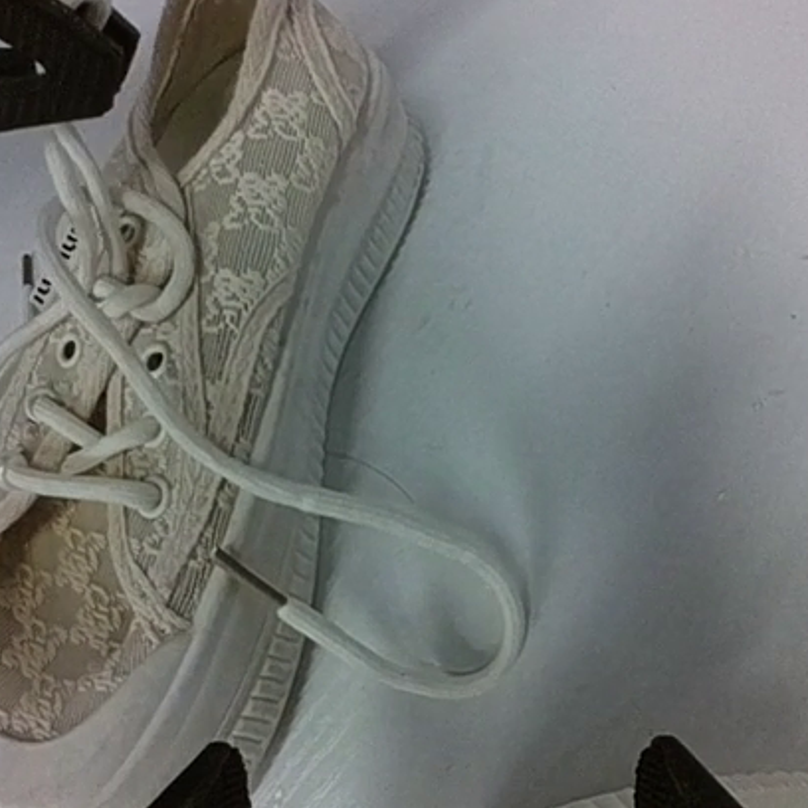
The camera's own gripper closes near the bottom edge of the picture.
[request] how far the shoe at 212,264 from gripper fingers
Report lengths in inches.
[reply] 4.5 in, roughly.
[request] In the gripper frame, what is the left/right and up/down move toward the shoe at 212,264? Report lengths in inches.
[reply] Shift 2.1 in left and 2.2 in up.
